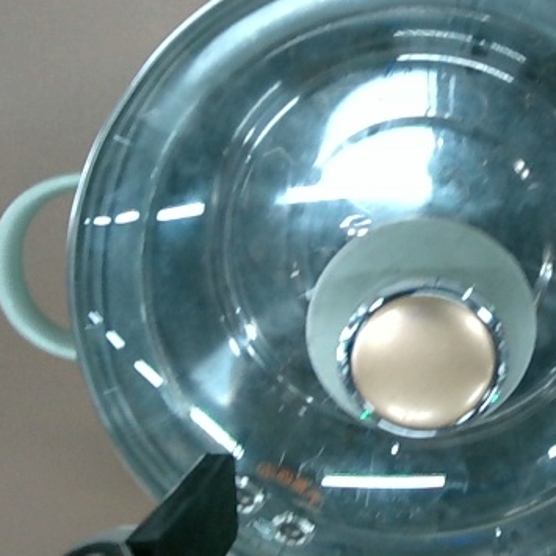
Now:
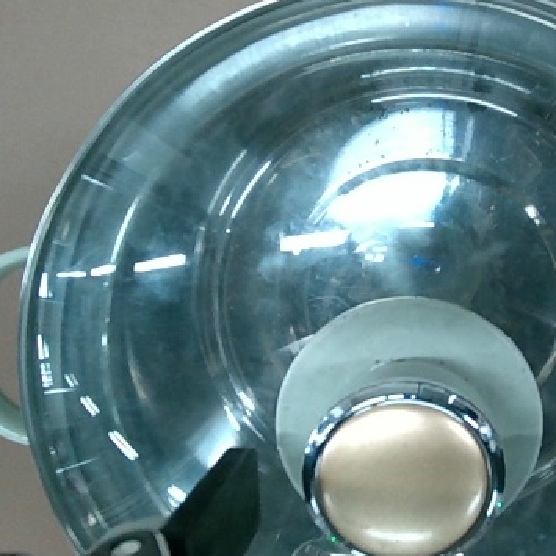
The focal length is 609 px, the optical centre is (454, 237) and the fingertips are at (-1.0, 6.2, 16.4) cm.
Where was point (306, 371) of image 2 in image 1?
[334, 279]
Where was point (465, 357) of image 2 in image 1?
[473, 269]
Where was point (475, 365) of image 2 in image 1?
[481, 276]
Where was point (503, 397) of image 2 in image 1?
[504, 303]
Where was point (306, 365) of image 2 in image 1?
[334, 274]
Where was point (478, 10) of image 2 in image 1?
out of view
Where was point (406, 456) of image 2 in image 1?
[427, 341]
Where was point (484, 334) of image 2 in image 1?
[489, 251]
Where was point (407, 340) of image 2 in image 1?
[423, 253]
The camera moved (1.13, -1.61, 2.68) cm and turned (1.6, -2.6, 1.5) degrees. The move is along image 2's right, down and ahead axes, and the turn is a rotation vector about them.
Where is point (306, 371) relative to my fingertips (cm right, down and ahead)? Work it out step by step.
Match in image 1: (334, 279)
Lens distortion: small
With the camera's turn undone = (334, 279) rotated by (-1.6, 2.6, -1.5) degrees = (364, 298)
Disparity in y = 298 − 371 = -73 px
Pixels from centre = 298 − 237 = 61 px
Depth = (focal length × move down − pixels from centre × move ahead) / disparity = (609 × (-1.61) − 61 × 2.68) / (-73) = (-980.49 − 163.48) / (-73) = -1143.97 / (-73) = 15.7 cm
Right of the camera = (x − centre x) × depth / focal length = (306 − 454) × 15.7 / 609 = -3.8 cm
Down from the camera = (y − centre y) × depth / focal length = (371 − 237) × 15.7 / 609 = 3.5 cm
Offset = (right, down, depth) − fingertips = (-3.8, 3.5, 15.7) − (-1.0, 6.2, 16.4) = (-2.8, -2.7, -0.7) cm
Is that point where the fingertips would close? no
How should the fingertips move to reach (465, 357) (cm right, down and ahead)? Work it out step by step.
Match in image 1: (473, 269)
Lens distortion: small
With the camera's turn undone = (473, 269) rotated by (-1.6, 2.6, -1.5) degrees = (502, 285)
Disparity in y = 285 − 357 = -72 px
Pixels from centre = 285 − 237 = 48 px
Depth = (focal length × move down − pixels from centre × move ahead) / disparity = (609 × (-1.61) − 48 × 2.68) / (-72) = (-980.49 − 128.64) / (-72) = -1109.13 / (-72) = 15.4 cm
Right of the camera = (x − centre x) × depth / focal length = (465 − 454) × 15.4 / 609 = 0.3 cm
Down from the camera = (y − centre y) × depth / focal length = (357 − 237) × 15.4 / 609 = 3.0 cm
Offset = (right, down, depth) − fingertips = (0.3, 3.0, 15.4) − (-1.0, 6.2, 16.4) = (1.3, -3.2, -1.0) cm
Is that point where the fingertips would close? no
